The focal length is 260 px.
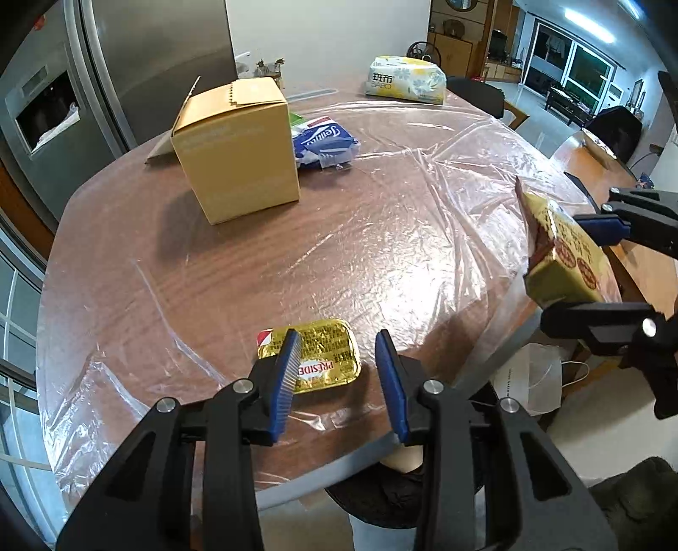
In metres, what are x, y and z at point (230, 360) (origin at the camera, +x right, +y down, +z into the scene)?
(-0.059, 0.047, 0.134)

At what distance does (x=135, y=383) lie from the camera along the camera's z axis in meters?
0.121

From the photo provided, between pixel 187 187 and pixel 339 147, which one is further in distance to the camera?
pixel 187 187

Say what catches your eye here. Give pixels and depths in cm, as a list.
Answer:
- yellow cardboard box (237, 148): 14.0 cm
- plastic-covered table (263, 263): 16.7 cm
- blue tissue pack (323, 141): 19.4 cm
- gold foil butter packet (331, 352): 12.0 cm

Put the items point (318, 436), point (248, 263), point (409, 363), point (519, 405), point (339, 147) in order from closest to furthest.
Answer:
1. point (519, 405)
2. point (409, 363)
3. point (318, 436)
4. point (248, 263)
5. point (339, 147)

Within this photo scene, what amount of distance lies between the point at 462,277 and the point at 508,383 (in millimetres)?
879

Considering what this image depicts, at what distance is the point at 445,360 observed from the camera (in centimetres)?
13.3

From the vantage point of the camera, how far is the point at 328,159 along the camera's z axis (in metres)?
0.191

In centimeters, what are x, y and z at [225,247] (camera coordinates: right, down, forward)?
(-7.9, -2.1, 17.4)

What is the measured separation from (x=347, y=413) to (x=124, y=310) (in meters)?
0.173

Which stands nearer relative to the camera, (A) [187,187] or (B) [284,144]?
(B) [284,144]

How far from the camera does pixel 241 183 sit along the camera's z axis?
0.163m

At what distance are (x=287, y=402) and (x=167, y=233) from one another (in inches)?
7.02

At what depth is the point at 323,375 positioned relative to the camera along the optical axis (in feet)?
0.372

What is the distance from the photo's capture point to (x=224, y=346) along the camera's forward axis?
0.453 feet

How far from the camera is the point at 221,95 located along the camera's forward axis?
13.5cm

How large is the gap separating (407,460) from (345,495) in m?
0.168

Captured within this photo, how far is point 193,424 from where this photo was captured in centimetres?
6.1
